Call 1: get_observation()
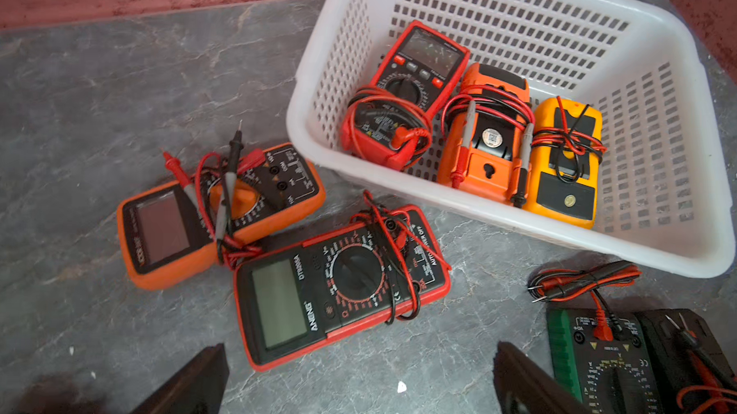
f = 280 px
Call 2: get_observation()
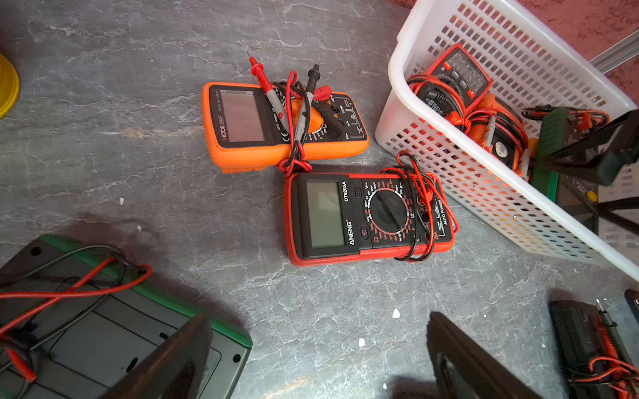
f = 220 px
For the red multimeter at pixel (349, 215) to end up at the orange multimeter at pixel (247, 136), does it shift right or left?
left
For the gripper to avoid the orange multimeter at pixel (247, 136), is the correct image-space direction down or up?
down
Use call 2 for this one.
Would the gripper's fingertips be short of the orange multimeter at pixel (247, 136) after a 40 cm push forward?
no
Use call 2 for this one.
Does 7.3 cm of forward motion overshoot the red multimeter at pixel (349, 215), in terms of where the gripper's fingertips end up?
no
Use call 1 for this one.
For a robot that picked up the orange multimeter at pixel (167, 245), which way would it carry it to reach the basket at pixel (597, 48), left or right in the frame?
right
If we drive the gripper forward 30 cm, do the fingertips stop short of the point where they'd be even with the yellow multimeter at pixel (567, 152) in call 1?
no
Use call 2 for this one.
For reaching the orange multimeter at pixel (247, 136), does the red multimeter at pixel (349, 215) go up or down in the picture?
up
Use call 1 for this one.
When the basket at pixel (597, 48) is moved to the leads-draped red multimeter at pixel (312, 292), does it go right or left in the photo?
left
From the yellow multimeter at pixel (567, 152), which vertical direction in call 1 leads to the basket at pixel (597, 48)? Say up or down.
up
